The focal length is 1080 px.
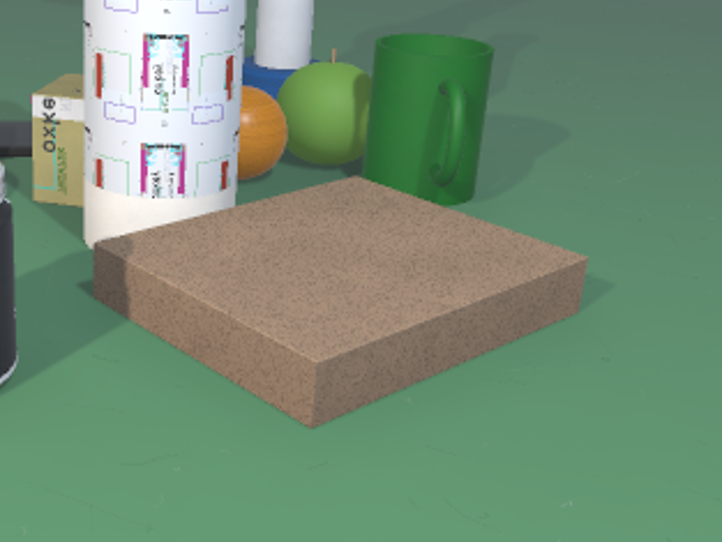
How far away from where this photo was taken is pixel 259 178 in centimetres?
74.8

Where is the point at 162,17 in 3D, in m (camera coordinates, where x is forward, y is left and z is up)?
(0.537, 0.099, 0.129)

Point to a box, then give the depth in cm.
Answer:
(335, 291), 50.3 cm

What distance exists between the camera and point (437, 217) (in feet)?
2.00

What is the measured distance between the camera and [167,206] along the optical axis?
57.7cm

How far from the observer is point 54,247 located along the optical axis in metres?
0.60

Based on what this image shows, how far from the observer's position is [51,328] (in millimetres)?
508

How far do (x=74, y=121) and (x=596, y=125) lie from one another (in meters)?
0.48

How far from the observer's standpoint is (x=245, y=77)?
35.85 inches

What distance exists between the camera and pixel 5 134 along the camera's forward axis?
30.26 inches

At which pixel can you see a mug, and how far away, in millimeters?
[425,111], 698 millimeters

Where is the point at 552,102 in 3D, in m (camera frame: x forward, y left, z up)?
(1.017, -0.168, 0.152)

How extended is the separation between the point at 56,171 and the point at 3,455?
290 millimetres

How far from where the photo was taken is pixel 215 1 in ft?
1.79
